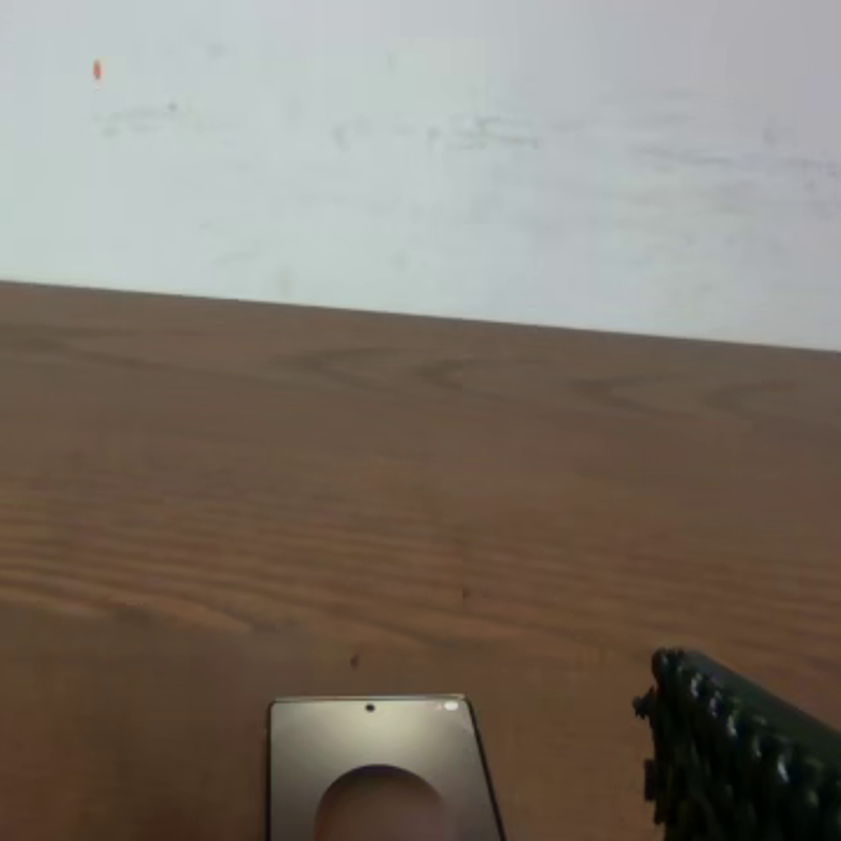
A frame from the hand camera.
the phone located at 377,772 left-right offset from the jaws: 0.8 in right
the phone located at 377,772 forward offset from the fingertips along the tool axis: 4.3 in
Wrist-cam up/down from the gripper axis toward the phone located at 377,772: Down
